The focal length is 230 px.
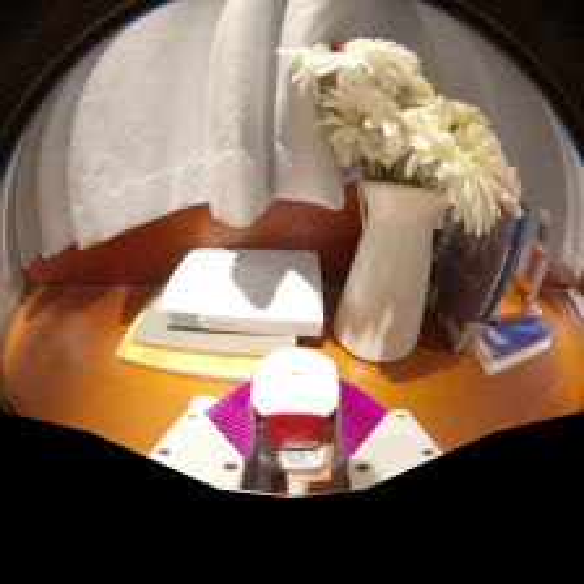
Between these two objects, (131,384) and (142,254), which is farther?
(142,254)

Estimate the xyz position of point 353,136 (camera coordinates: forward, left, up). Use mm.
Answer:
(131, -43, 110)

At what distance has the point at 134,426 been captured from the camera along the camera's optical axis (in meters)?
0.190

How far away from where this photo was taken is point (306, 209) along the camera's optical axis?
1.124 ft

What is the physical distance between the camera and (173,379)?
25.8 cm

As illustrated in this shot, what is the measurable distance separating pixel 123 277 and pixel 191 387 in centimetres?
36.6

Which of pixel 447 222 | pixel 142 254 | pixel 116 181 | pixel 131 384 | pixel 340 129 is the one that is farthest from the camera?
pixel 142 254

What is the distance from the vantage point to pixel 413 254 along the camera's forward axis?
0.212m

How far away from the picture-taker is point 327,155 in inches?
6.53

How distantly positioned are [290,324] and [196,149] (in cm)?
29.0

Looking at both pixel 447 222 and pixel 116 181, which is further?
pixel 447 222

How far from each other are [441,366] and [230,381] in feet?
0.939

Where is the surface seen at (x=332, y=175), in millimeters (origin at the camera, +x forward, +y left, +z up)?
(182, -35, 102)

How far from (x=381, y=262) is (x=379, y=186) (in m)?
0.079

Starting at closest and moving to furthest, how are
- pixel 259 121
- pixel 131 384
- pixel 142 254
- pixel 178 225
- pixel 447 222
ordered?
pixel 259 121
pixel 131 384
pixel 447 222
pixel 178 225
pixel 142 254

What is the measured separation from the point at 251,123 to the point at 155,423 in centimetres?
33.3

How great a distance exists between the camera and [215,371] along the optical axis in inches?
10.13

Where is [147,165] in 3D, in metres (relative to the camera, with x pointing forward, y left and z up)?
(0.230, 0.202, 0.175)

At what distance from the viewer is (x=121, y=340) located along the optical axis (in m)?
0.309

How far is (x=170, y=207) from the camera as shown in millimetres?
292

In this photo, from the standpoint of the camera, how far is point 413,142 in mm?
95

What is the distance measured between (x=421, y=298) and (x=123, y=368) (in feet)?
1.398
